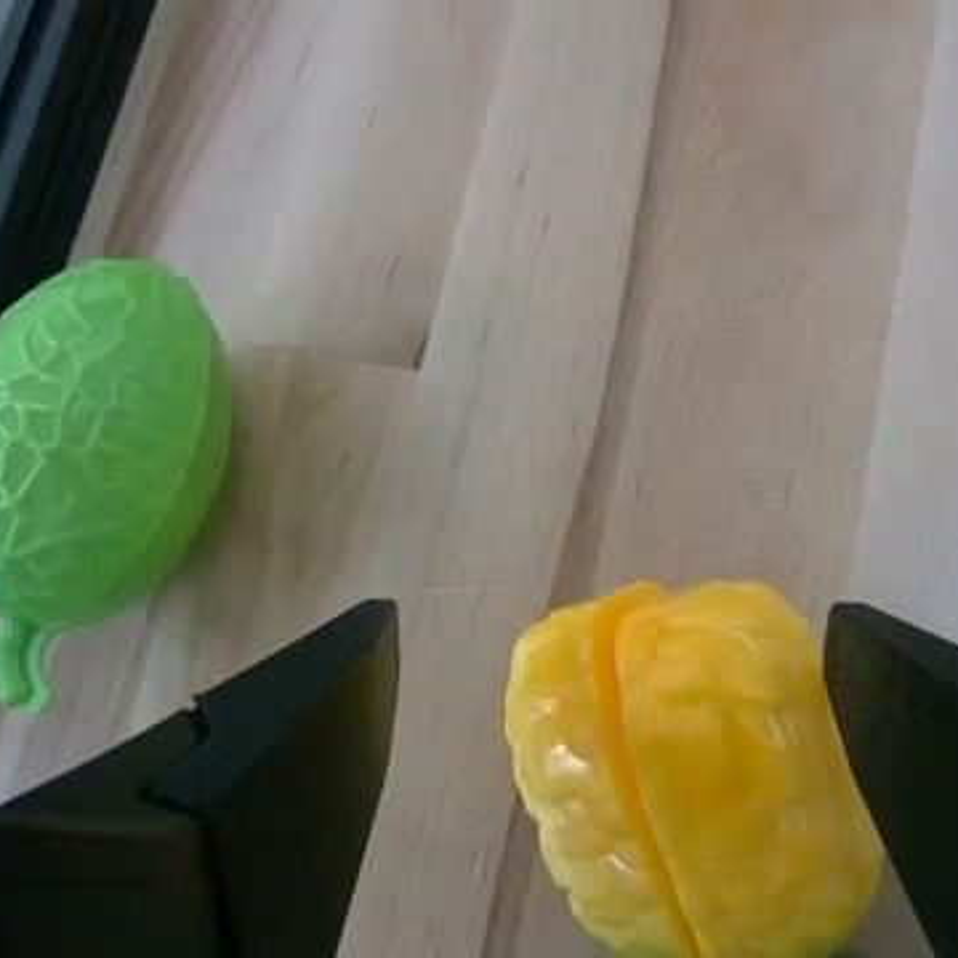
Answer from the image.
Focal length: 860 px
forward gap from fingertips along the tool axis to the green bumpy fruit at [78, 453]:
0.037 meters.
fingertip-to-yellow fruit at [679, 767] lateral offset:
0.008 meters to the right.
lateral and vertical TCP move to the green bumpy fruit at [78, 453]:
0.085 meters to the left, 0.012 meters up.
